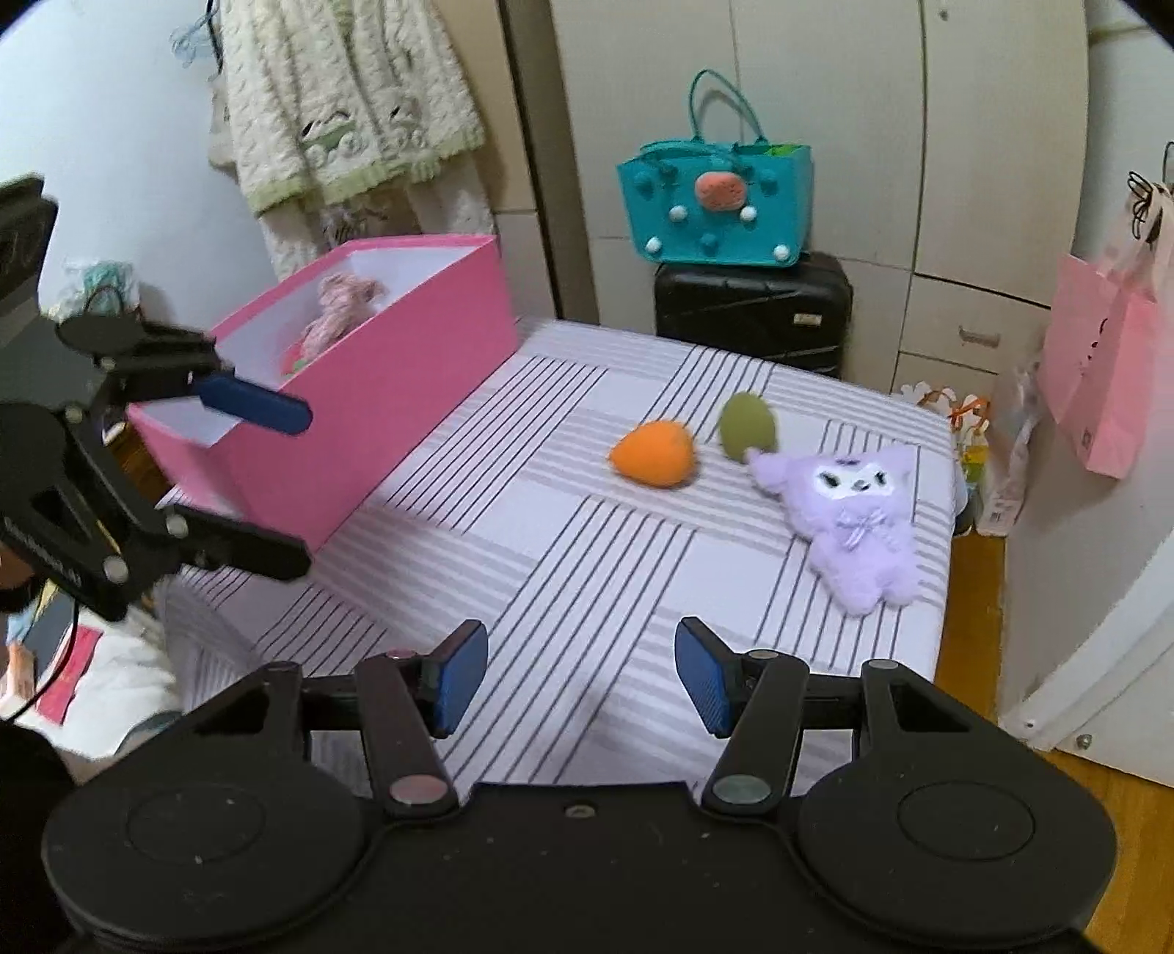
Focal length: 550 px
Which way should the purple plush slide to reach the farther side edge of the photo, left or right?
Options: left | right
left
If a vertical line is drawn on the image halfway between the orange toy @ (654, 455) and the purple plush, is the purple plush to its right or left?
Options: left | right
right
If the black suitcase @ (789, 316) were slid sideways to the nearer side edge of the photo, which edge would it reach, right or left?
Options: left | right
right
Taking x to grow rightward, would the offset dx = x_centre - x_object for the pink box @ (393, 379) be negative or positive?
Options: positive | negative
positive
